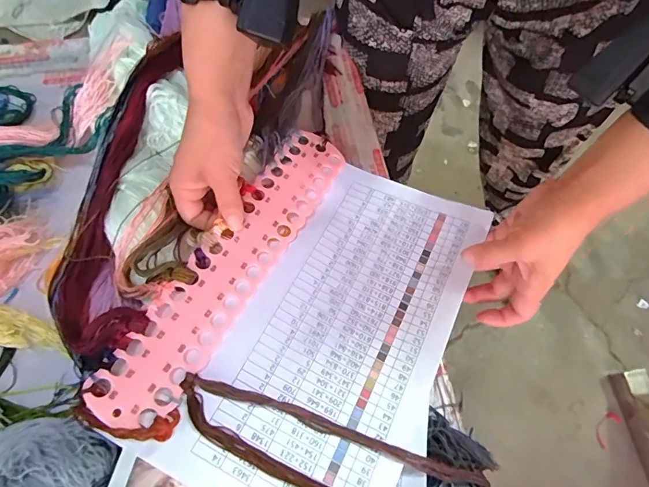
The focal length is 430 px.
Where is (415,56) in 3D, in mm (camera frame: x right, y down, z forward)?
(102, -209, 481)

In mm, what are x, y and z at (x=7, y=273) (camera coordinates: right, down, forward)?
(-279, 26, 377)

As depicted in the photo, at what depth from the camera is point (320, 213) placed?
393 mm

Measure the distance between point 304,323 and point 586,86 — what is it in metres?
0.267

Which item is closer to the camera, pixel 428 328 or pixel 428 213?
pixel 428 328

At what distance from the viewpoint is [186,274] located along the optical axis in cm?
32.8

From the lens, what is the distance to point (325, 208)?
0.397 m

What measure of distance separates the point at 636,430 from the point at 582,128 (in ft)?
2.320

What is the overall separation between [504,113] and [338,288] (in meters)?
0.424

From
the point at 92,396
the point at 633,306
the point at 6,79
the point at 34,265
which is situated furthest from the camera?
the point at 633,306

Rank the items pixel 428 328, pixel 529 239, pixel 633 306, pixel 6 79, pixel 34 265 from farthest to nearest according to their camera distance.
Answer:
pixel 633 306 → pixel 6 79 → pixel 34 265 → pixel 428 328 → pixel 529 239

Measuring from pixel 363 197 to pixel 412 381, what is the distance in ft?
0.564

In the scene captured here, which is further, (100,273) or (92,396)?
(100,273)

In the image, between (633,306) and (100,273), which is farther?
(633,306)

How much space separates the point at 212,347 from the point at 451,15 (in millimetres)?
398

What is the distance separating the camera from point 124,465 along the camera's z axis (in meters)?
0.270

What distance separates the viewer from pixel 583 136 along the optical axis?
59.9 centimetres

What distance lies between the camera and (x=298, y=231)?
0.376 meters

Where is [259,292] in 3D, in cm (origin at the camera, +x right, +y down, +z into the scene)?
(-5.2, 3.9, 34.3)

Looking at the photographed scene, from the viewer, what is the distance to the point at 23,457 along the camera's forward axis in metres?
0.282

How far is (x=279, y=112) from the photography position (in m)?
0.475

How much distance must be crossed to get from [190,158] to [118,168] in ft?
0.279

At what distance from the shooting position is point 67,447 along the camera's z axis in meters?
0.289
